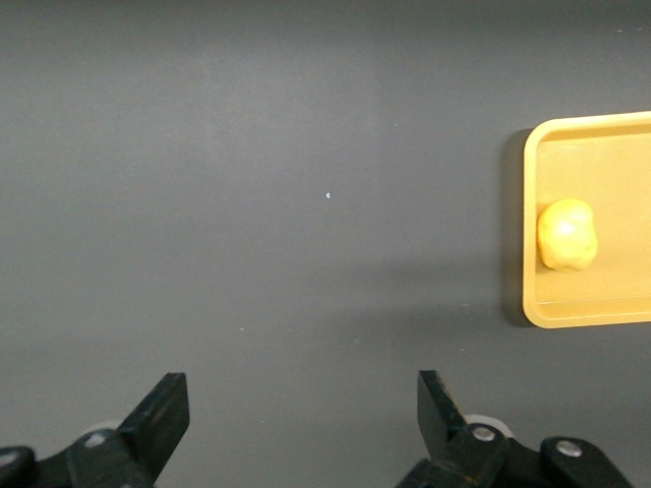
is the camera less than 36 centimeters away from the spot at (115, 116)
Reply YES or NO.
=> NO
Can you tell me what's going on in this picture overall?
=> A camera looks down on a mostly empty grey surface, with two black gripper fingers reaching in from the bottom edge. On the right, a yellow tray is partly cut off by the edge of the photo, and a lumpy yellow object sits inside it.
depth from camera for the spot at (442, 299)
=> about 52.8 centimeters
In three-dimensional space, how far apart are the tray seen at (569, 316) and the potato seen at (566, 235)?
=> about 11.3 centimeters
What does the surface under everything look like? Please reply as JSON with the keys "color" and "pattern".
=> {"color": "grey", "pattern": "plain with a few tiny pale specks"}
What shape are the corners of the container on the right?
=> The corners that can be seen are rounded.
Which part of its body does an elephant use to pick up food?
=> An elephant picks up food with its trunk.
